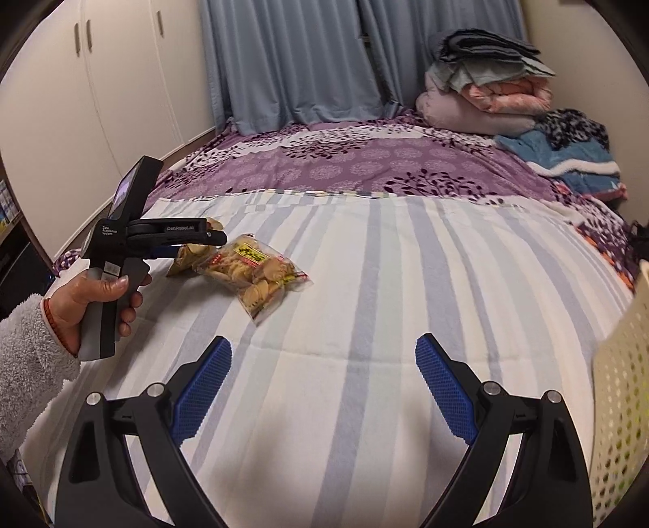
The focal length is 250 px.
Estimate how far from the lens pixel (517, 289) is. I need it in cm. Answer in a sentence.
The estimated depth of pixel (517, 289) from the camera is 20.0 cm.
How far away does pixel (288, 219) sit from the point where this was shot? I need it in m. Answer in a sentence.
In this image, the depth of pixel (288, 219) is roughly 0.383 m.
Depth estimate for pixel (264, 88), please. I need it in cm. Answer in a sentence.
From the viewpoint of this photo, pixel (264, 88) is 106.6 cm away.
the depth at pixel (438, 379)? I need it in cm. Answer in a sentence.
From the lens, pixel (438, 379) is about 8.7 cm away.
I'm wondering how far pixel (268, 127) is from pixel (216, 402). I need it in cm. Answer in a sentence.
As the crow flies, pixel (216, 402) to pixel (268, 127) is 137.0 cm.
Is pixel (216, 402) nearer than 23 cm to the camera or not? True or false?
true
